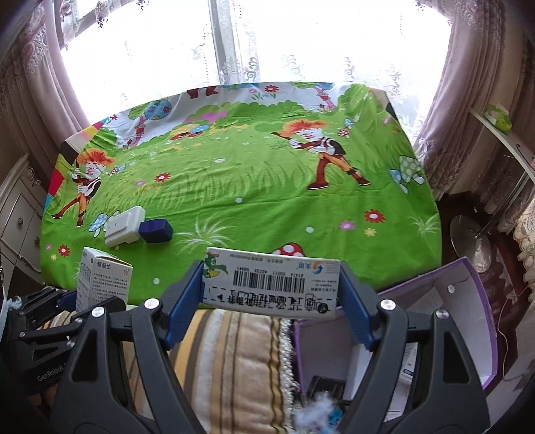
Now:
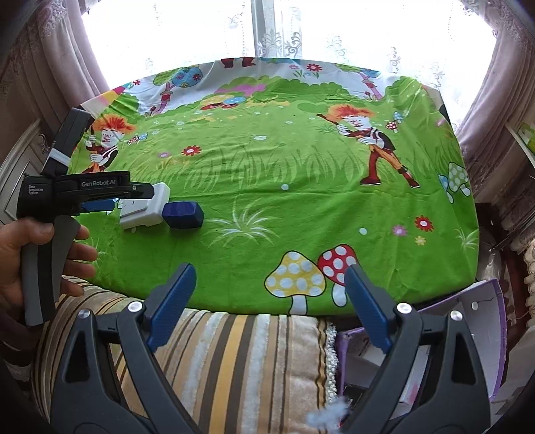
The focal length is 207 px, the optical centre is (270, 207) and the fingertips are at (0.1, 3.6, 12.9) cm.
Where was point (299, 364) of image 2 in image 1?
[249, 347]
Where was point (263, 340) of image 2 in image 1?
[217, 326]
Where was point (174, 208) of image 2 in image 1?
[148, 226]
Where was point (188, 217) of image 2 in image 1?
[159, 231]
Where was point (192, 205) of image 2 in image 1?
[162, 221]
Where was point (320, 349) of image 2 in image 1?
[273, 336]
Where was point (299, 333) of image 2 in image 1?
[250, 321]
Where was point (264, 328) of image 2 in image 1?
[219, 317]
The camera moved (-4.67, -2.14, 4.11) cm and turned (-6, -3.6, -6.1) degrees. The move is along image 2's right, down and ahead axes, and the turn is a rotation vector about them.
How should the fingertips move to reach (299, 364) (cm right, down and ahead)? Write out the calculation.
Match in image 1: (249, 347)
Lens distortion: too large to triangulate
Depth by eye ≈ 13.3 cm
Right of the camera ≈ 2.4 cm
Down from the camera ≈ 13.1 cm
From the fingertips = (right, down, depth) - fingertips = (2.4, 13.1, 13.3) - (0.1, 3.6, 12.9) = (2.3, 9.5, 0.4) cm
Would the fingertips close on that exact spot? no
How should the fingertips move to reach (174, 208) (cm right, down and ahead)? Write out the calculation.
Match in image 1: (148, 226)
Lens distortion: noticeable, but triangulation still works here
Without the rotation = (148, 226) rotated by (6, 3.6, 6.1) degrees = (165, 192)
Parallax in y = 192 - 208 = -16 px
Pixels from centre = 192 - 207 = -15 px
Depth = (focal length * move down - pixels from centre * move ahead) / parallax = (207 * (-2.14) - (-15) * 4.11) / (-16) = (-442.98 - (-61.65)) / (-16) = -381.33 / (-16) = 23.8 cm
Right of the camera ≈ -12.0 cm
Down from the camera ≈ 0.2 cm
From the fingertips = (right, down, depth) - fingertips = (-12.0, 0.2, 23.8) - (0.1, 3.6, 12.9) = (-12.1, -3.4, 10.9) cm
Would the fingertips close on that exact spot? no
